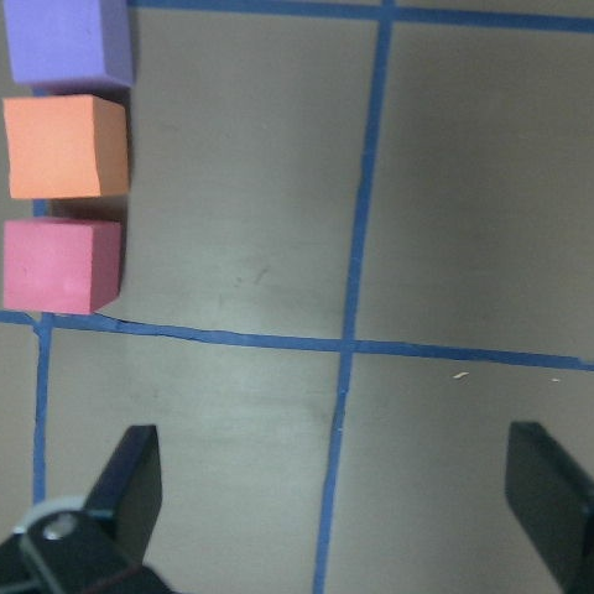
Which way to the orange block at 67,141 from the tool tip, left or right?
left
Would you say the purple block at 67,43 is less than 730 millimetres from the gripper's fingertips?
yes
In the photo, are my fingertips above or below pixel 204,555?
above
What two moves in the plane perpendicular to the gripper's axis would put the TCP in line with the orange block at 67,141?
156 millimetres to the left and 90 millimetres up
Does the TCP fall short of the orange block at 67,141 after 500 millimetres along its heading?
no
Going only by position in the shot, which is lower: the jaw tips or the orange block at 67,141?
the jaw tips
